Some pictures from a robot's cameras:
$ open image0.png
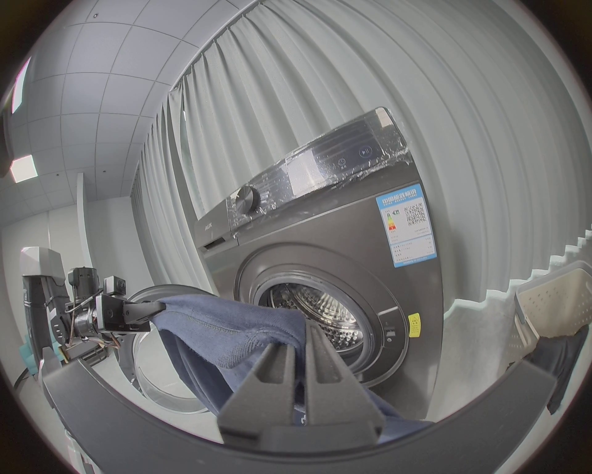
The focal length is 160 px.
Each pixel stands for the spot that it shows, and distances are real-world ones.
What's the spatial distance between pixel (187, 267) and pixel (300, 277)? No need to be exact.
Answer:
Best guess: 1601 millimetres.
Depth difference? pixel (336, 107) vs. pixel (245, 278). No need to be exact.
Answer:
Around 258 millimetres deeper.
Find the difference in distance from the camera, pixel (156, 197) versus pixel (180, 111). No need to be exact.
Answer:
It's 361 millimetres farther away.
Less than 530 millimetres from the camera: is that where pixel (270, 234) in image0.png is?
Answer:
Yes.
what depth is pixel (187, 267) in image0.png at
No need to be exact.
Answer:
It's 1432 millimetres away.
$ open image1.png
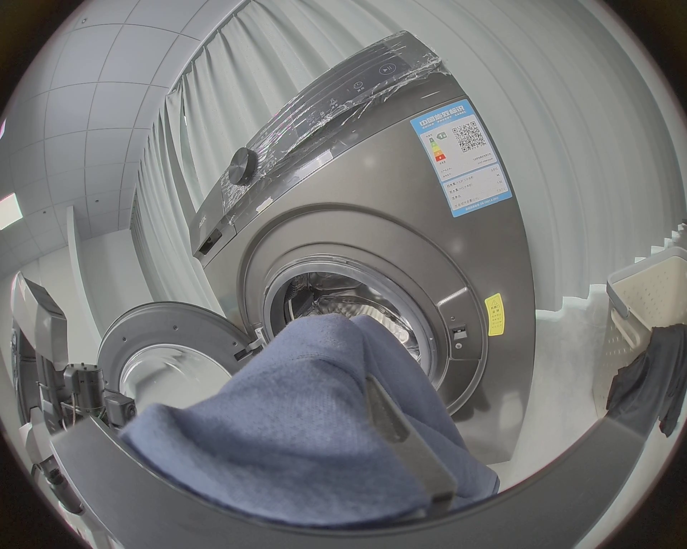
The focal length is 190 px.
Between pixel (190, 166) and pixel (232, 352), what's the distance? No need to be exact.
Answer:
Best guess: 1516 millimetres.
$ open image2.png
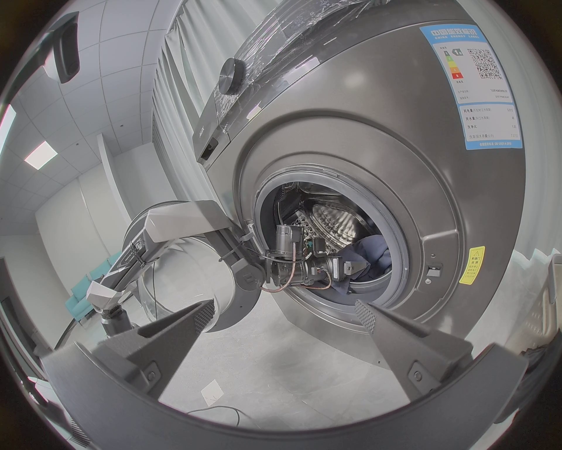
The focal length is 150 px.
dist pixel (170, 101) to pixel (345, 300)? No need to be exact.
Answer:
Approximately 2209 millimetres.
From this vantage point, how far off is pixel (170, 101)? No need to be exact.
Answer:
1144 millimetres from the camera.
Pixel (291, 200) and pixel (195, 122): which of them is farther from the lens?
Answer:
I'd go with pixel (195, 122).
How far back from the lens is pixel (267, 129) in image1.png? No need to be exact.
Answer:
About 217 millimetres.
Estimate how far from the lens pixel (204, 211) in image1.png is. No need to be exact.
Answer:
Approximately 327 millimetres.
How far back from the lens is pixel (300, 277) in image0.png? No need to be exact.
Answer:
Depth: 314 millimetres.
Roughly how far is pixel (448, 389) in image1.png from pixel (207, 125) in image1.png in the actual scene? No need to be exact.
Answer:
About 1779 millimetres, straight-line.
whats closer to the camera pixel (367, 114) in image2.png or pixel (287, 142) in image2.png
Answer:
That would be pixel (367, 114) in image2.png.
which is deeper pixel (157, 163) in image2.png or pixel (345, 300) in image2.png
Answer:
It would be pixel (157, 163) in image2.png.
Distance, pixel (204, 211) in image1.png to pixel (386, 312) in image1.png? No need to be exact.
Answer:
They're about 546 millimetres apart.
